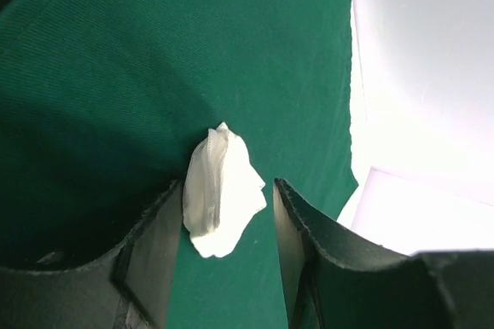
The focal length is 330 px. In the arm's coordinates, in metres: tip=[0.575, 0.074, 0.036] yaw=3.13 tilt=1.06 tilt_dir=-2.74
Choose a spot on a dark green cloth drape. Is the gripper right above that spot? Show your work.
Dark green cloth drape: at (126, 35)
Going straight down, the gripper lands at: (227, 181)
Error right in the picture ≈ -0.030 m
Error up in the picture ≈ 0.068 m
Picture right, in the arm's axes = (cos(yaw), sin(yaw)) = (cos(3.13), sin(3.13)) = (-1.000, 0.012)
Picture up, in the arm's axes = (-sin(yaw), cos(yaw)) = (-0.012, -1.000)
Move = error right × picture right + error up × picture up = -0.030 × (-1.000, 0.012) + 0.068 × (-0.012, -1.000) = (0.029, -0.068) m
Goal = tip + move = (0.575, 0.074) + (0.029, -0.068) = (0.604, 0.006) m
Distance to move = √(0.029² + (-0.068)²) = 0.074 m
Lined up (within 0.02 m)? 0.074 ≥ 0.02, so no
